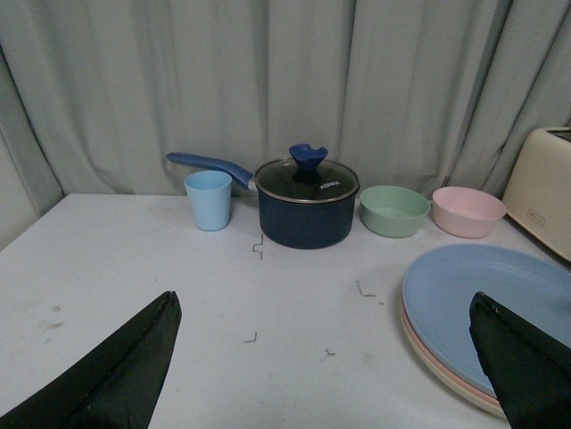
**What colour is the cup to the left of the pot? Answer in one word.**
Blue

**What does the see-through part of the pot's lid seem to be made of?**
It seems to be made of glass.

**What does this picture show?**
A robot gripper reaches over a white table holding a cup, a lidded pot, two small bowls and a stack of plates, with a cream-coloured appliance at the right and a grey curtain behind.

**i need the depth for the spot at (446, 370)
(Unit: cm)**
34.0

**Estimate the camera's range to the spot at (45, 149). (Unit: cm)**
63.4

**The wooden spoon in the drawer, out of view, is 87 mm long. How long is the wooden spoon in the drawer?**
The wooden spoon is 87 mm long.

